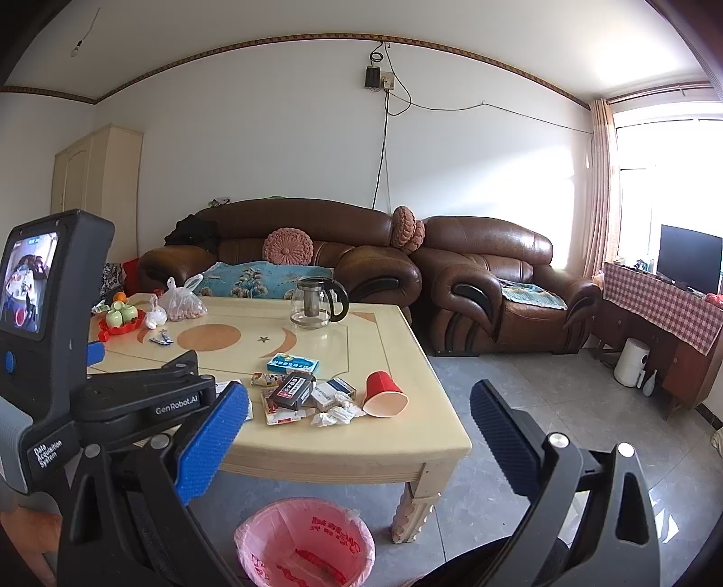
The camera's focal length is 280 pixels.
1. Roughly how far is pixel <576, 177> from pixel <418, 232> in the actual scene?
a. 7.1 feet
b. 2.4 feet
c. 5.0 feet
d. 3.5 feet
a.
2. Roughly how far is pixel <555, 202> from pixel <321, 320> in the actual scene?
a. 9.2 feet
b. 2.9 feet
c. 16.3 feet
d. 5.2 feet
a.
3. Roughly how far is pixel <246, 180> from pixel <219, 283> in the actual scene?
a. 7.9 feet
b. 3.8 feet
b.
4. Give me the depth of pixel <418, 232>.
a. 2.2 feet
b. 3.9 feet
c. 11.7 feet
d. 6.8 feet
d.
5. Which one is more in the foreground, pixel <555, 202> or pixel <321, 320>?
a. pixel <555, 202>
b. pixel <321, 320>
b.
6. Give me the difference in range between pixel <246, 180> and pixel <219, 283>, the first being farther.
a. 10.0 feet
b. 0.9 feet
c. 2.1 feet
d. 4.5 feet
c.
